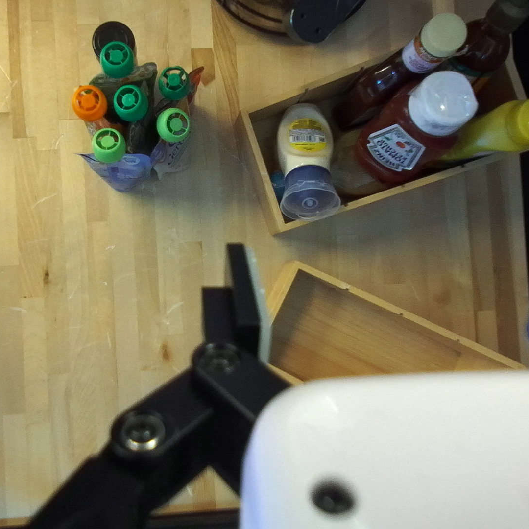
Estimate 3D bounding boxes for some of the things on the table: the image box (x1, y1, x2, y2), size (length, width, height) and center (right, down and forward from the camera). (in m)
1. green capped bottle: [155, 66, 191, 116], [0.097, 0.030, 0.148], [-0.096, -0.195, 0.557] m

